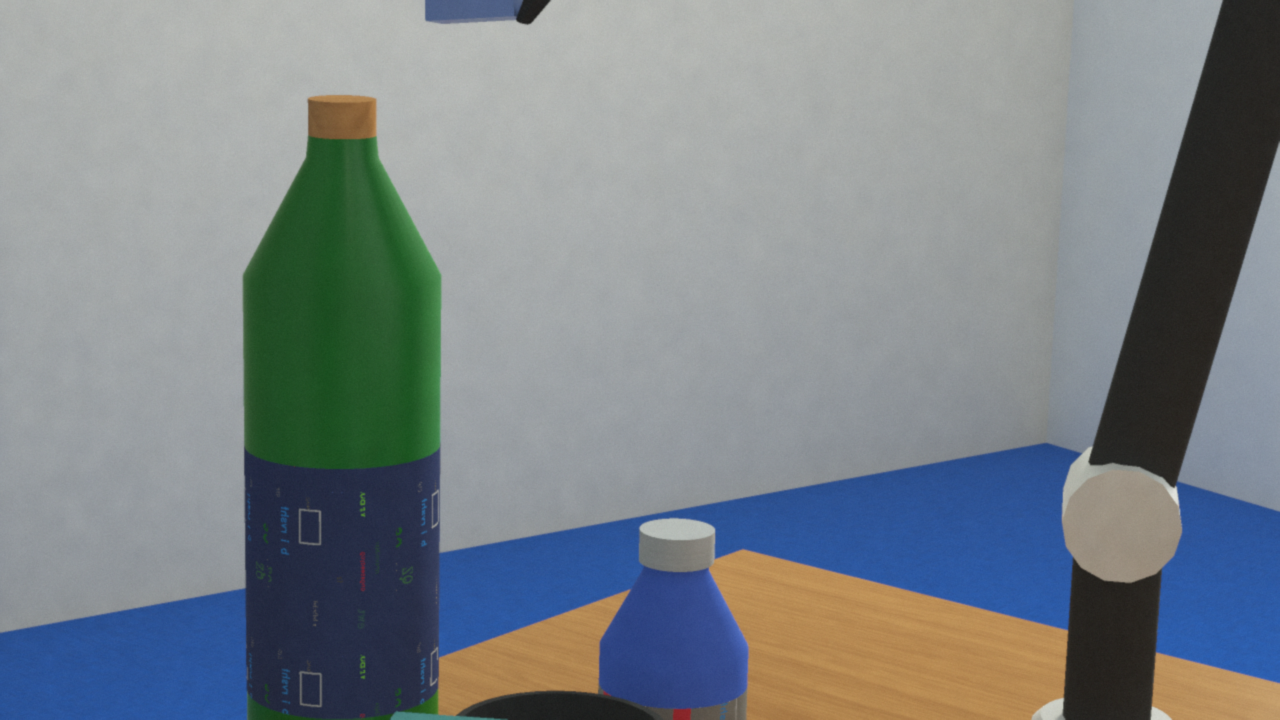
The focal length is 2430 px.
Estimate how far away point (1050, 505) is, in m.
4.949
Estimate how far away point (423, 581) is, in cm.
108.9
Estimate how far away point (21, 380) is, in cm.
396.2
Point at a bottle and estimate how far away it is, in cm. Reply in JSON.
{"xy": [342, 440], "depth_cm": 105.2}
